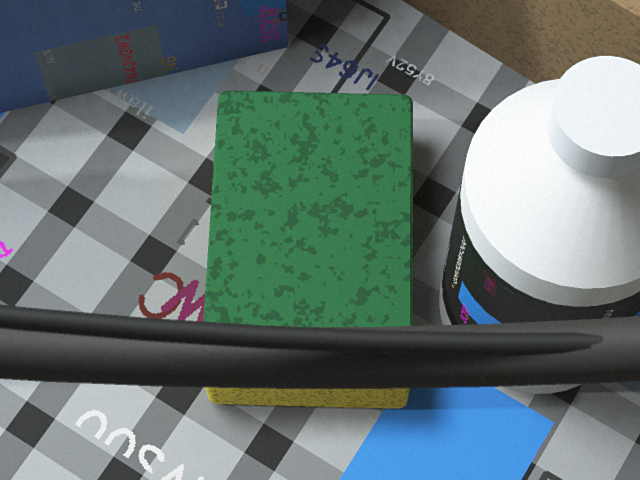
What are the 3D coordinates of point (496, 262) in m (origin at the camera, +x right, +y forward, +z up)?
(0.052, 0.401, -0.007)

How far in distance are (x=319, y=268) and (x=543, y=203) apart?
108 millimetres

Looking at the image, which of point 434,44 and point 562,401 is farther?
point 434,44

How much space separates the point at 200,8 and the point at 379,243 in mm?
110

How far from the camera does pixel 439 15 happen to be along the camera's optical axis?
0.539m

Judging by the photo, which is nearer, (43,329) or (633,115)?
(43,329)

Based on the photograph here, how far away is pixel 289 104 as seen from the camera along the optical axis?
0.492 metres

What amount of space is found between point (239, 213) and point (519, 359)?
11.16 inches

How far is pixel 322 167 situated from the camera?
0.482 meters

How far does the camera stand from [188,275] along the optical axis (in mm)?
502

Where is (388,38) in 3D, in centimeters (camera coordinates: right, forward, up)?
(2.7, 54.2, 8.0)

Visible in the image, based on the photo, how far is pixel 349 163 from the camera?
0.482 meters

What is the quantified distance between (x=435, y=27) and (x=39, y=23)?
0.157 metres

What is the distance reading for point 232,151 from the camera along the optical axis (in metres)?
0.485

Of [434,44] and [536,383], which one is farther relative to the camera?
[434,44]

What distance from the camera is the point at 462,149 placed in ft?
1.713

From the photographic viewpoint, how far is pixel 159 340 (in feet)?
0.655
